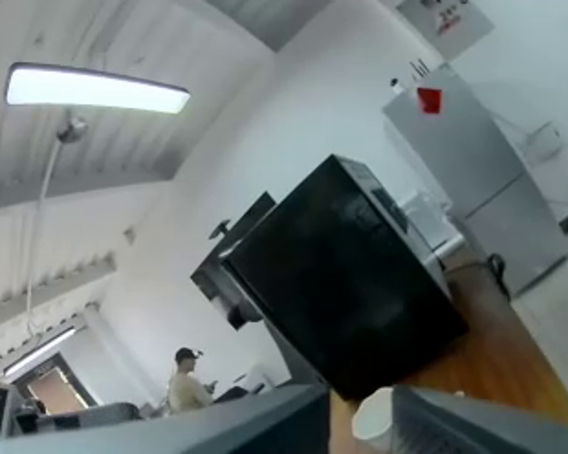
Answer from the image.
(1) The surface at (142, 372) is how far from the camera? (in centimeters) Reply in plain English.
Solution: In this image, the depth of the surface at (142, 372) is roughly 423.6 centimeters.
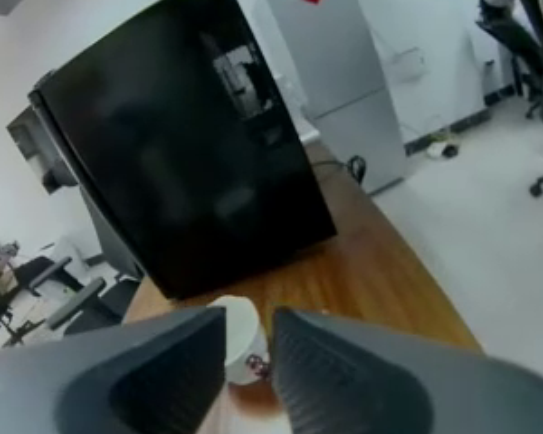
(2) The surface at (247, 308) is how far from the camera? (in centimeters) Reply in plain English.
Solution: In this image, the depth of the surface at (247, 308) is roughly 34.8 centimeters.
